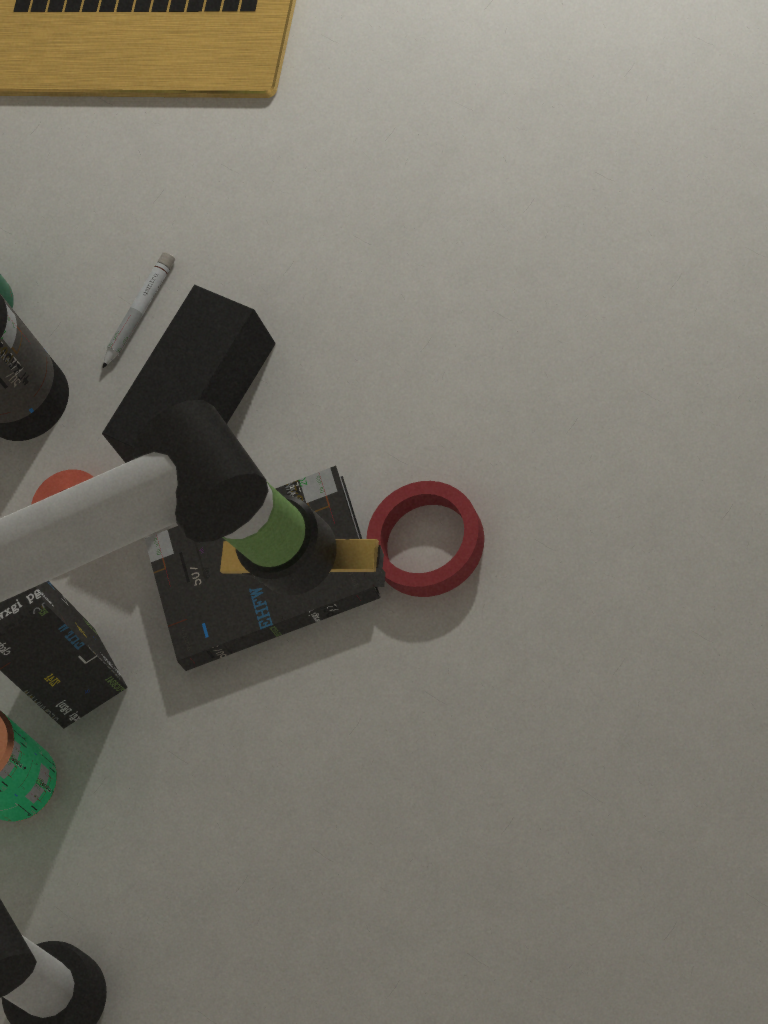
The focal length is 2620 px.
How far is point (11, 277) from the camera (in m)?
2.562
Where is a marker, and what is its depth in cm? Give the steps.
Location: (138, 307)
Endpoints: (103, 367), (170, 254)
Size in pixels = sqrt((170 - 103)^2 + (367 - 254)^2) = 131 px
Actual size: about 12.9 cm
Distance from the camera = focal length * actual size / size in pixels = 2620 * 12.9 / 131 = 258.0 cm
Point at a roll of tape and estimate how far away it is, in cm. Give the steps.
Location: (451, 569)
Endpoints: (405, 485), (450, 590)
Size in pixels = sqrt((450 - 405)^2 + (590 - 485)^2) = 114 px
Actual size: about 10.6 cm
Distance from the camera = focal length * actual size / size in pixels = 2620 * 10.6 / 114 = 243.6 cm
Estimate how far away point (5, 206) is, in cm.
259.8
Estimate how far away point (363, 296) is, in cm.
245.1
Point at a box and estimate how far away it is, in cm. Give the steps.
Location: (194, 365)
Endpoints: (148, 360), (232, 412)
Size in pixels = sqrt((232 - 148)^2 + (412 - 360)^2) = 99 px
Actual size: about 9.3 cm
Distance from the camera = focal length * actual size / size in pixels = 2620 * 9.3 / 99 = 246.1 cm
